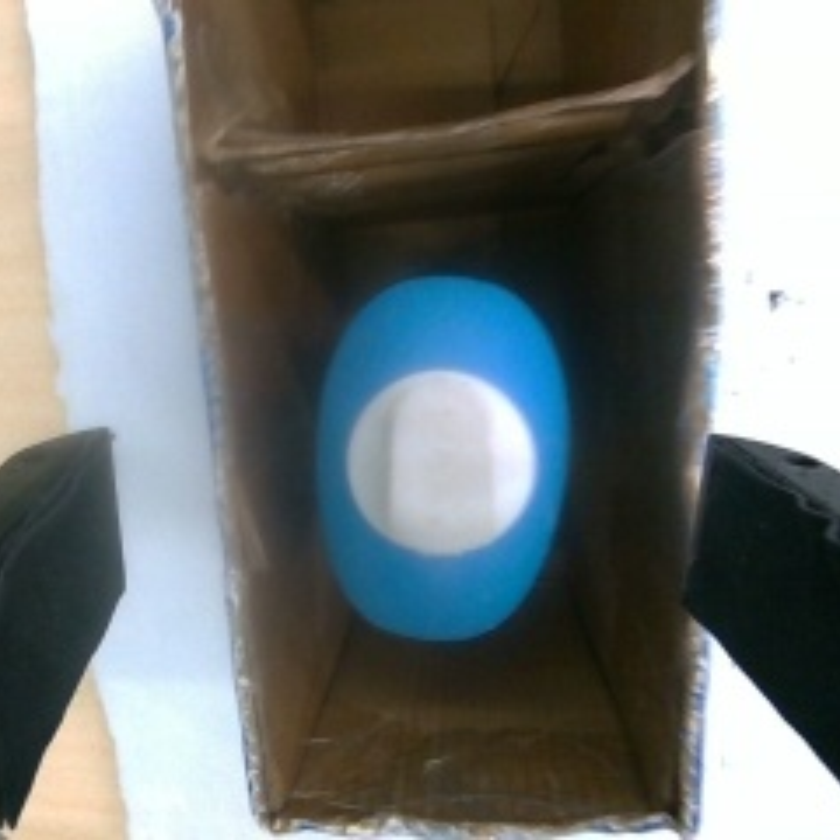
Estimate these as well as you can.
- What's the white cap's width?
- About 34 mm.
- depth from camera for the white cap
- About 141 mm.
